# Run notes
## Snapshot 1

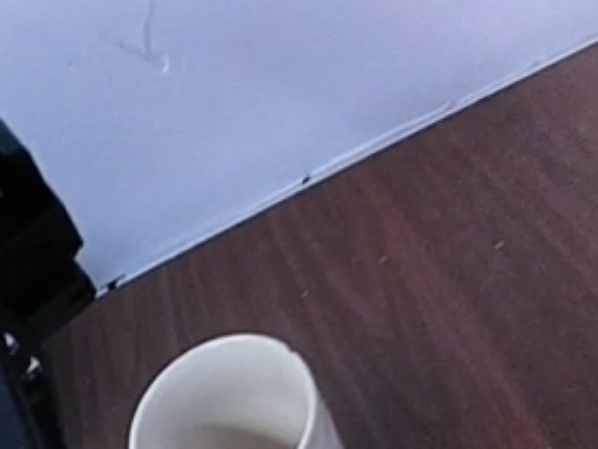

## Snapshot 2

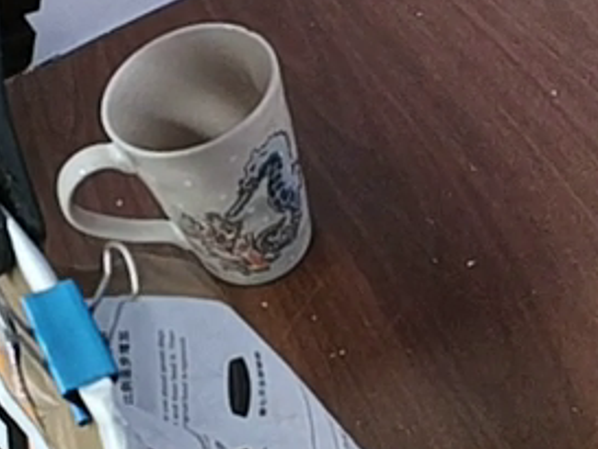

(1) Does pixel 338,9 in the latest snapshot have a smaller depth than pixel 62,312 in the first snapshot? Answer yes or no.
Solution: no
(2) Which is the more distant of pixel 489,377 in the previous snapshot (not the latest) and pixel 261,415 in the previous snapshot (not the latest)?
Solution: pixel 489,377 in the previous snapshot (not the latest)
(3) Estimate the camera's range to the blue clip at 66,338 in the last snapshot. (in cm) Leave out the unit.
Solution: 13.7
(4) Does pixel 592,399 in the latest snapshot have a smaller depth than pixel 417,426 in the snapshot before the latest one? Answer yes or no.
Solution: yes
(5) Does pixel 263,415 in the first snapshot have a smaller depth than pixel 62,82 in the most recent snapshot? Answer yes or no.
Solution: yes
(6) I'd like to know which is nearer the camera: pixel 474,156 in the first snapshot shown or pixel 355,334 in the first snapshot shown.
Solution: pixel 355,334 in the first snapshot shown
